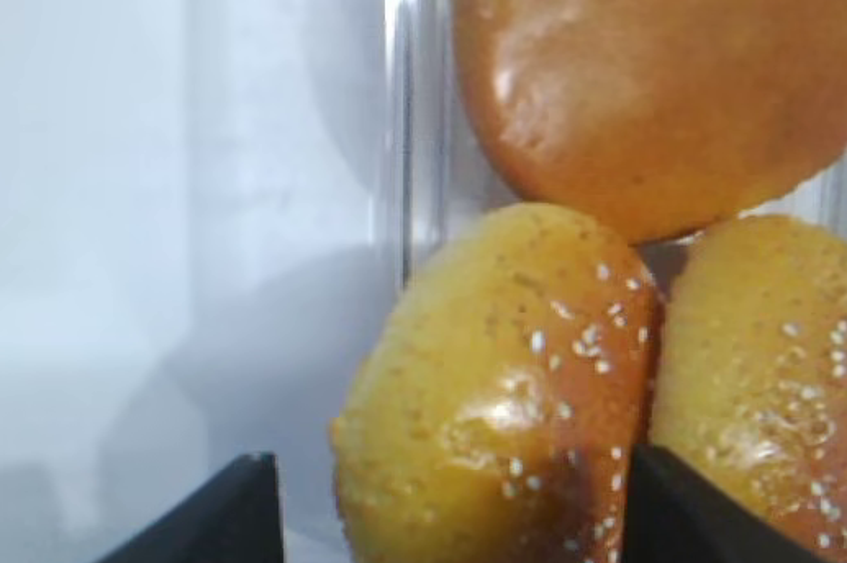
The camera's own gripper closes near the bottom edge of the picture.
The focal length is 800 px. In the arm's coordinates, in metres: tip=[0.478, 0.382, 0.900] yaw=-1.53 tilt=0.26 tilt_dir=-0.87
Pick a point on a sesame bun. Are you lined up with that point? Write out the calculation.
Sesame bun: at (493, 459)
Where the gripper would land: (452, 541)
Error right in the image ≈ 0.006 m
Error up in the image ≈ 0.013 m
Image right, in the arm's axes = (cos(yaw), sin(yaw)) = (cos(-1.53), sin(-1.53)) = (0.041, -0.999)
Image up, in the arm's axes = (-sin(yaw), cos(yaw)) = (0.999, 0.041)
Move = error right × image right + error up × image up = 0.006 × (0.041, -0.999) + 0.013 × (0.999, 0.041) = (0.013, -0.005) m
Target = tip + move = (0.478, 0.382) + (0.013, -0.005) = (0.491, 0.377) m
Distance to move = √(0.013² + (-0.005)²) = 0.014 m
Lined up (within 0.02 m)? 0.014 < 0.02, so yes
